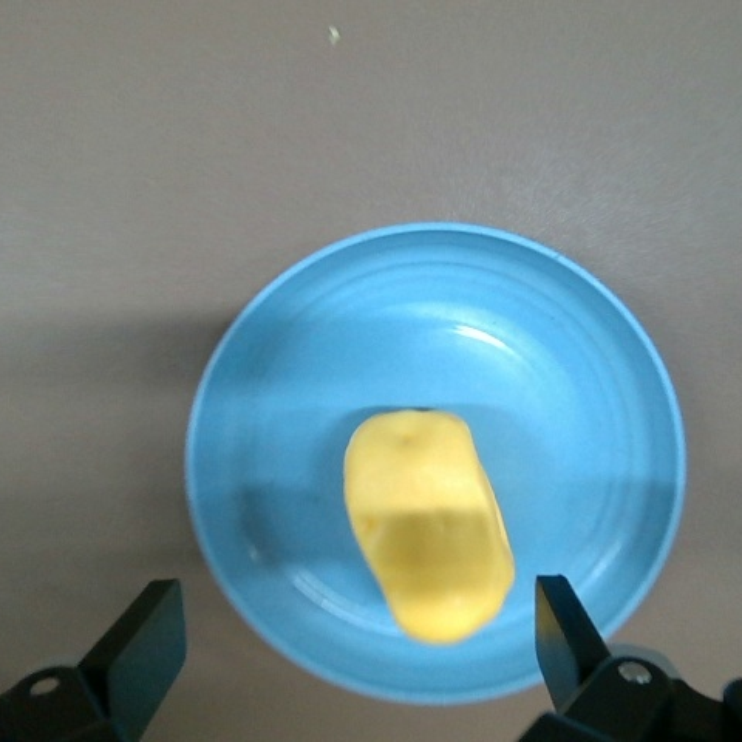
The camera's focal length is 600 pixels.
left/right distance from the fingertips to the plate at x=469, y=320
1.6 inches right, roughly.
How far ahead along the tool axis is the plate from the TCP?
Approximately 3.6 inches.
Quick one: in the hand's frame, is the plate up or down from the tool line, and how far?
A correction of 2.8 inches up.
